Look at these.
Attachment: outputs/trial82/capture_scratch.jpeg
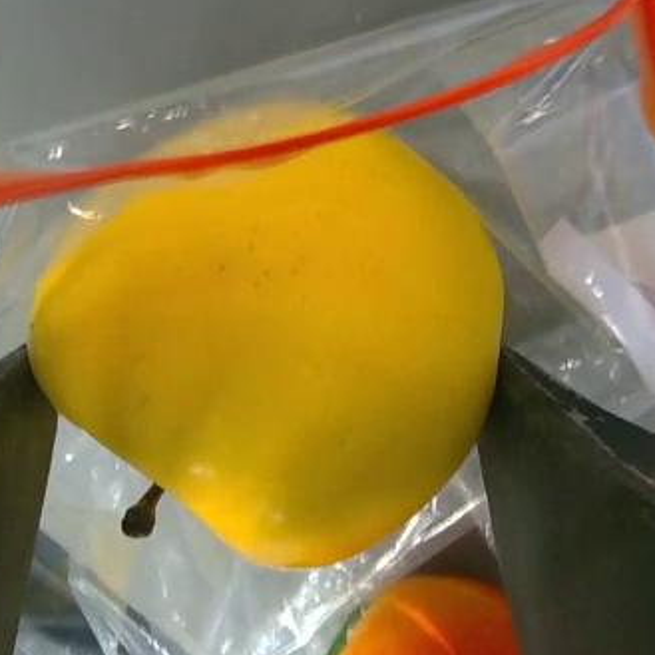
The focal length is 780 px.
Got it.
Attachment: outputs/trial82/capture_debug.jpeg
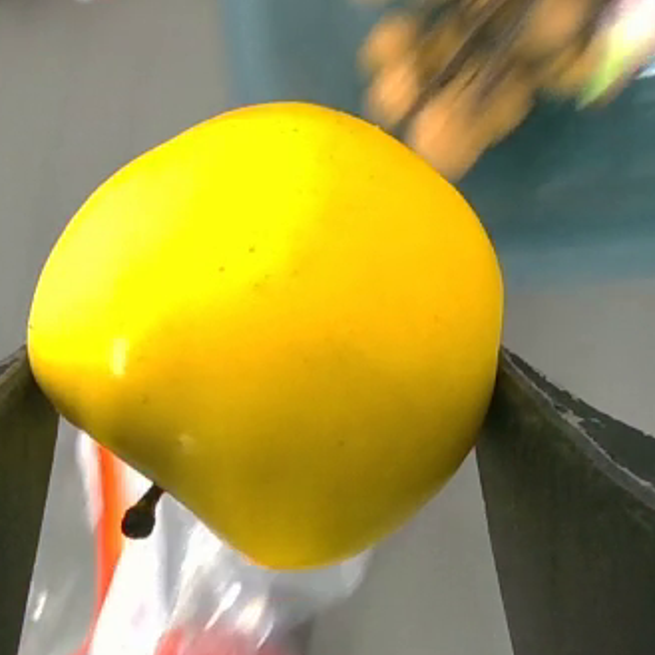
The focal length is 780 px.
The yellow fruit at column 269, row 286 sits 4 inches from the camera.
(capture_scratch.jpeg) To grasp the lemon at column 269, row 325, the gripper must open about 3 inches.
